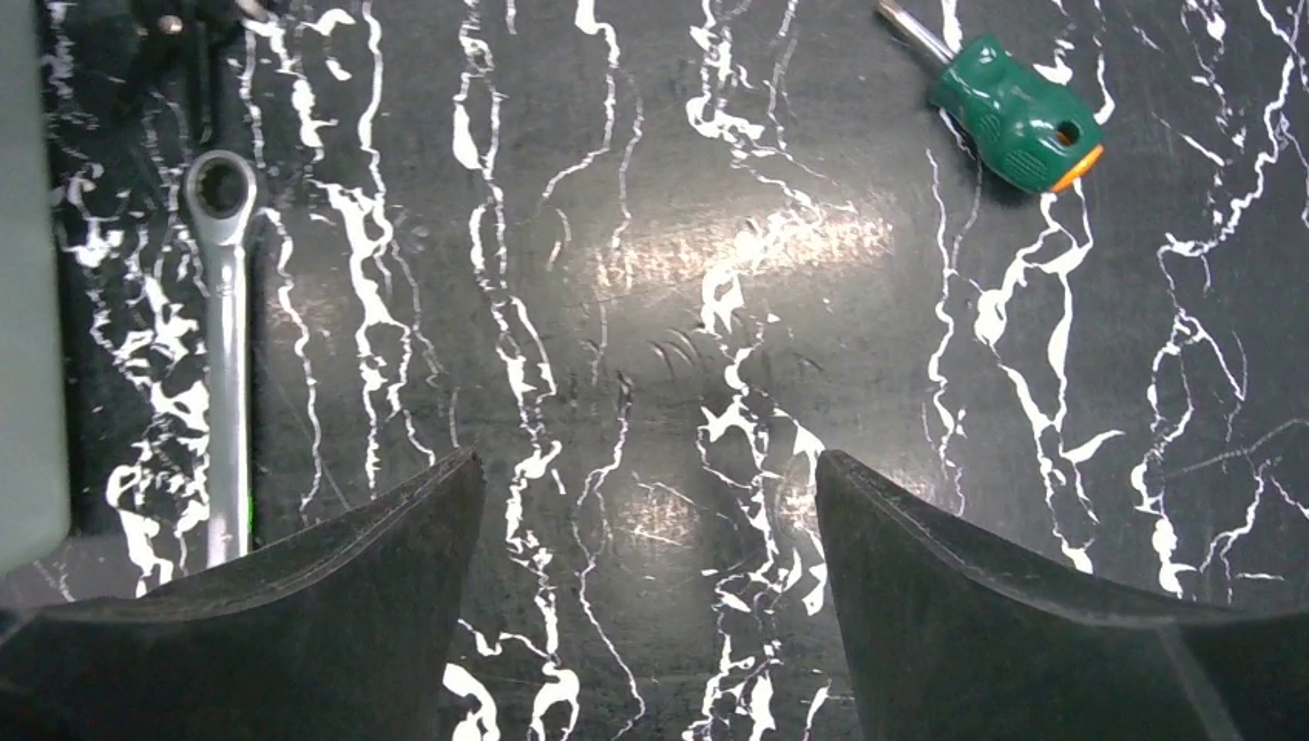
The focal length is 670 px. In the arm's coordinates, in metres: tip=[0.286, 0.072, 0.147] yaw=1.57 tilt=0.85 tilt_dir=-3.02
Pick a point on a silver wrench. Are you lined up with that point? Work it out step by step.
Silver wrench: at (219, 189)
Spot straight below the gripper: (676, 410)
Gap right in the image ≈ -0.197 m
Gap up in the image ≈ 0.097 m
Image right, in the arm's axes = (cos(yaw), sin(yaw)) = (cos(1.57), sin(1.57)) = (0.001, 1.000)
Image up, in the arm's axes = (-sin(yaw), cos(yaw)) = (-1.000, 0.001)
Move = gap right × image right + gap up × image up = -0.197 × (0.001, 1.000) + 0.097 × (-1.000, 0.001) = (-0.097, -0.197) m
New position = tip + move = (0.286, 0.072) + (-0.097, -0.197) = (0.189, -0.125) m
Distance to move = √((-0.097)² + (-0.197)²) = 0.220 m
Lined up (within 0.02 m)? 0.220 ≥ 0.02, so no
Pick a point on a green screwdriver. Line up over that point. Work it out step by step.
Green screwdriver: at (1028, 124)
Spot straight below the gripper: (676, 410)
Gap right in the image ≈ 0.125 m
Gap up in the image ≈ 0.101 m
Image right, in the arm's axes = (cos(yaw), sin(yaw)) = (cos(1.57), sin(1.57)) = (0.001, 1.000)
Image up, in the arm's axes = (-sin(yaw), cos(yaw)) = (-1.000, 0.001)
Move = gap right × image right + gap up × image up = 0.125 × (0.001, 1.000) + 0.101 × (-1.000, 0.001) = (-0.101, 0.125) m
New position = tip + move = (0.286, 0.072) + (-0.101, 0.125) = (0.185, 0.197) m
Distance to move = √((-0.101)² + 0.125²) = 0.161 m
Already lined up (within 0.02 m)? 0.161 ≥ 0.02, so no
